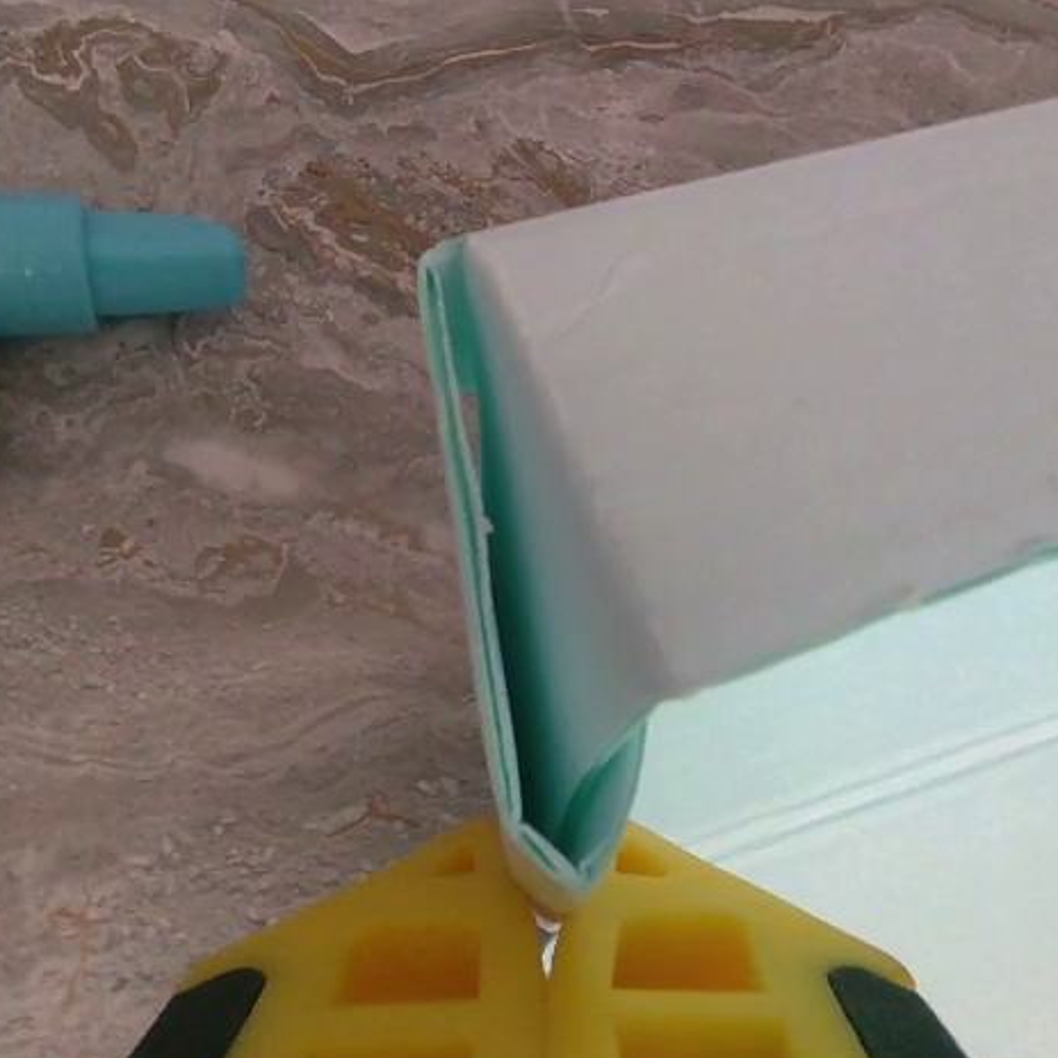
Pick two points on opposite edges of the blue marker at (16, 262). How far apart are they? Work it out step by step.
True size ≈ 3.1 cm
Edge pixels: (14, 335), (18, 194)
Apparent size = sqrt((18 - 14)^2 + (335 - 194)^2) = 141 px
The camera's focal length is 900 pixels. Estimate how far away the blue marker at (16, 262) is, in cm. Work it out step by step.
Depth = focal length * true size / apparent size = 900 * 3.1 / 141 = 19.8 cm
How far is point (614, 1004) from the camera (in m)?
0.059
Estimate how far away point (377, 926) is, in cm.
7.0
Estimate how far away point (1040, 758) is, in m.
0.153
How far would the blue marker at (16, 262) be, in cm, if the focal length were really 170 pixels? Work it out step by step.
Depth = focal length * true size / apparent size = 170 * 3.1 / 141 = 3.7 cm
